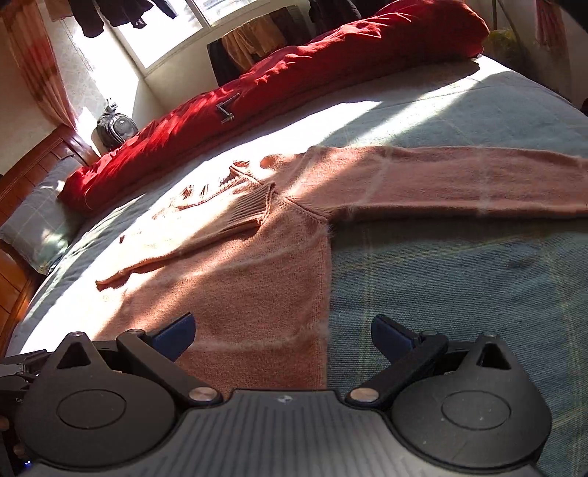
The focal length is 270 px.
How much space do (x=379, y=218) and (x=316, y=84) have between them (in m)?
0.520

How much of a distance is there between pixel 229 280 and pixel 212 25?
2473 mm

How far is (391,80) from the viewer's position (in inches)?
19.82

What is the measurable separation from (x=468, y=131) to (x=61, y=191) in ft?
5.114

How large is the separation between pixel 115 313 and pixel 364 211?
366 mm

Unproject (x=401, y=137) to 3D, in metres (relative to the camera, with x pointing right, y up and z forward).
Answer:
(0.161, 0.158, 0.329)

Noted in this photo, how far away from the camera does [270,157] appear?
42.8cm

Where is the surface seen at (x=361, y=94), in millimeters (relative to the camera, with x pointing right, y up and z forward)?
(165, 340, 502)

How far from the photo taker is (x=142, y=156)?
2.665ft

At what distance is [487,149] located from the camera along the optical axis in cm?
23.3

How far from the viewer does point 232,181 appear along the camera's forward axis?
1.474ft

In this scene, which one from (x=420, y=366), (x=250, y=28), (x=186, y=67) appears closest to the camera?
(x=420, y=366)

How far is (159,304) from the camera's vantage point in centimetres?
30.7

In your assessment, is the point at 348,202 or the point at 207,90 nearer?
the point at 348,202

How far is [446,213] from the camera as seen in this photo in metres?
0.205

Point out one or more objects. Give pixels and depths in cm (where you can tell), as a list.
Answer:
- pale blue-green cover (459, 294): 16.6 cm
- backpack (116, 128): 154.4 cm
- wooden headboard (22, 173)
- pillow (37, 228)

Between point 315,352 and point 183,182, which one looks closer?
point 315,352

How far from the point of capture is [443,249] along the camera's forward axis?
0.194 metres
